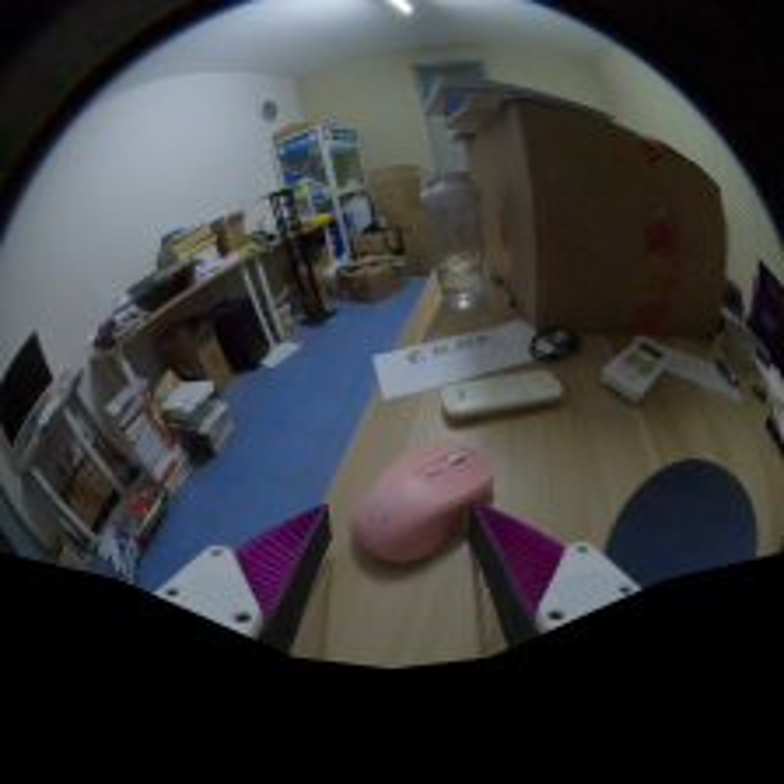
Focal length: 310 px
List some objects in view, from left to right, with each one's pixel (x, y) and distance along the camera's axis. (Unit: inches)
stack of books: [152, 446]; 43.7 in
large brown cardboard box: [187, 348]; 63.5 in
stack of books: [197, 421]; 51.4 in
large brown cardboard box: [376, 278]; 97.8 in
large brown cardboard box: [397, 190]; 103.7 in
pink computer mouse: [421, 498]; 6.9 in
clear plastic bottle: [449, 201]; 14.5 in
white paper strip: [449, 358]; 14.4 in
white remote control: [474, 397]; 11.1 in
white remote control: [631, 372]; 10.1 in

